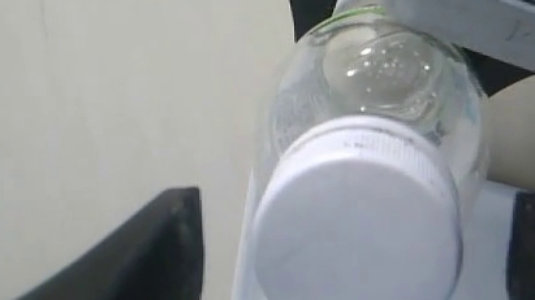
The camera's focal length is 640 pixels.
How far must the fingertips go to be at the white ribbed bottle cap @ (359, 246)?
10 millimeters
